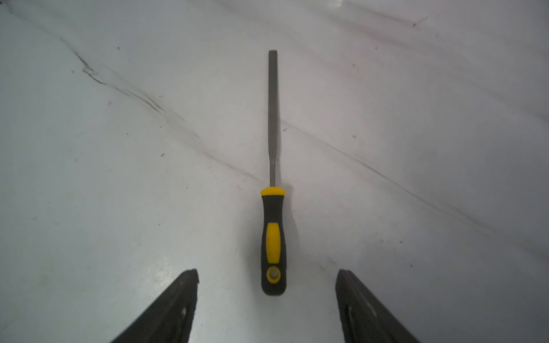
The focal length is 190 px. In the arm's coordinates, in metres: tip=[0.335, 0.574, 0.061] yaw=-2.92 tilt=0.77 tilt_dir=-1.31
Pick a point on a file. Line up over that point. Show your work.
File: pixel (272, 142)
Where the gripper would land: (270, 273)
Error right in the image ≈ 0.000 m
Error up in the image ≈ 0.086 m
Image right, in the arm's axes = (cos(yaw), sin(yaw)) = (cos(-2.92), sin(-2.92)) = (-0.976, -0.220)
Image up, in the arm's axes = (-sin(yaw), cos(yaw)) = (0.220, -0.976)
Move = error right · image right + error up · image up = 0.000 · (-0.976, -0.220) + 0.086 · (0.220, -0.976) = (0.019, -0.084) m
Target = tip + move = (0.335, 0.574) + (0.019, -0.084) = (0.354, 0.490) m
Length of the move = √(0.019² + (-0.084)²) = 0.086 m
Lined up before the move (within 0.02 m)? 0.086 ≥ 0.02, so no
